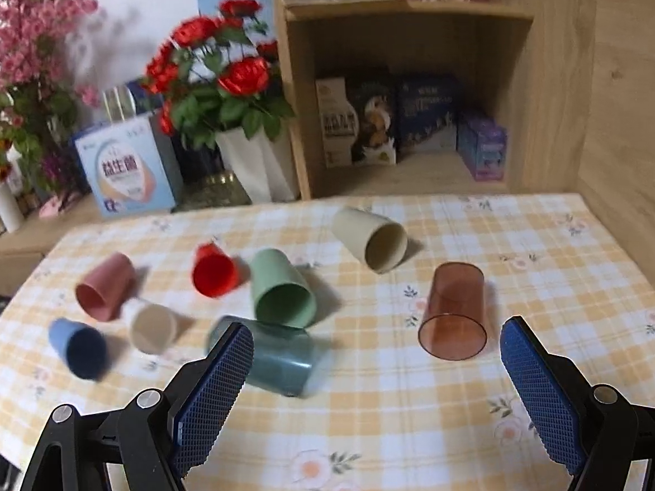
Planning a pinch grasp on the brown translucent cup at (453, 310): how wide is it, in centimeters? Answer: 5.7
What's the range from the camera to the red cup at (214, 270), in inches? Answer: 17.1
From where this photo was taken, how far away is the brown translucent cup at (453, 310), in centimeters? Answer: 30.5
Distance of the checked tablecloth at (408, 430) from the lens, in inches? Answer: 10.8
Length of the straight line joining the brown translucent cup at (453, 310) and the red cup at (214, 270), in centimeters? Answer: 31.7
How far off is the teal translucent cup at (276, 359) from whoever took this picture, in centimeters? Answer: 27.8
